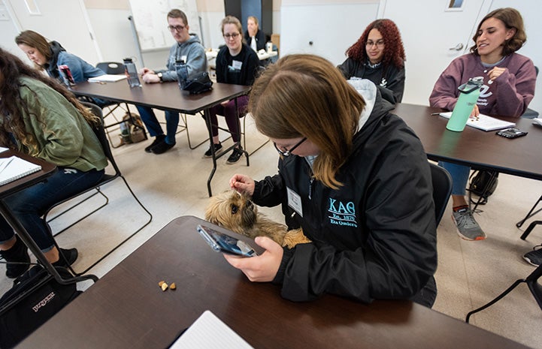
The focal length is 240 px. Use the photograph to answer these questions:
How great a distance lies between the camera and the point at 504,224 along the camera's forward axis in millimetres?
1889

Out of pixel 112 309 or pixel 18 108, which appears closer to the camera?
pixel 112 309

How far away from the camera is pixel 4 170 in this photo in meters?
1.04

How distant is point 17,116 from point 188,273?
4.57 ft

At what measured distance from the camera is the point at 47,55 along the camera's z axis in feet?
8.01

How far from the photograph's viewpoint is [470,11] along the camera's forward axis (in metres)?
3.03

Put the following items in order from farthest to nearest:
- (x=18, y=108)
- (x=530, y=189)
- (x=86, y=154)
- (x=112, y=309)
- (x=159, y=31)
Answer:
(x=159, y=31) > (x=530, y=189) > (x=86, y=154) > (x=18, y=108) > (x=112, y=309)

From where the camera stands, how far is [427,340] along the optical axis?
478 mm

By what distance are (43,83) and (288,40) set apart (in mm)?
4024

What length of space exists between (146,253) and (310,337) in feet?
1.58

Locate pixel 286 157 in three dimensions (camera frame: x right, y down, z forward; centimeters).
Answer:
(6, -6, 93)

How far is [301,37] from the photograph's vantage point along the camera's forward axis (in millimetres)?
4309

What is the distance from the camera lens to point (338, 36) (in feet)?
13.1

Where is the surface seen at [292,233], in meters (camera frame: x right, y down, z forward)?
(0.12, 0.32, 1.30)

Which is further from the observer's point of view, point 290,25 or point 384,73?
point 290,25

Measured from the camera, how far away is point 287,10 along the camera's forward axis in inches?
168

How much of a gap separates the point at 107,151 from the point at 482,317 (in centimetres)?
243

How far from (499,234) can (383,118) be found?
6.20 feet

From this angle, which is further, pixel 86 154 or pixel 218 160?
pixel 218 160

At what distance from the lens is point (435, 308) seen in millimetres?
1354

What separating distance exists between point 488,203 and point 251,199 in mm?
2211

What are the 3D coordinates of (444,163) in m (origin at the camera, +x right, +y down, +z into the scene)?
(1.46, -0.09, 2.04)

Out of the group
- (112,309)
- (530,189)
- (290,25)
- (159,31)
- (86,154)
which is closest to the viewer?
(112,309)
